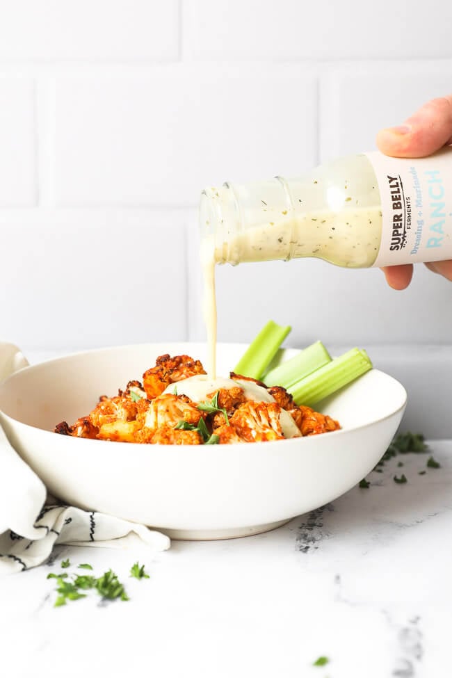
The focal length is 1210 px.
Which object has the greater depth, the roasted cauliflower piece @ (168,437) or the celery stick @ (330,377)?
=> celery stick
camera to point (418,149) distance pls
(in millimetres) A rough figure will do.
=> 608
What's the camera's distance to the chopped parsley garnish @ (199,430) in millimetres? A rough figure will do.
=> 595
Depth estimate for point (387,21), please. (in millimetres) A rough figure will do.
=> 759
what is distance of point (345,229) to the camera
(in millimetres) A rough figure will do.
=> 610
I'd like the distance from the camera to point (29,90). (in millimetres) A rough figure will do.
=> 762
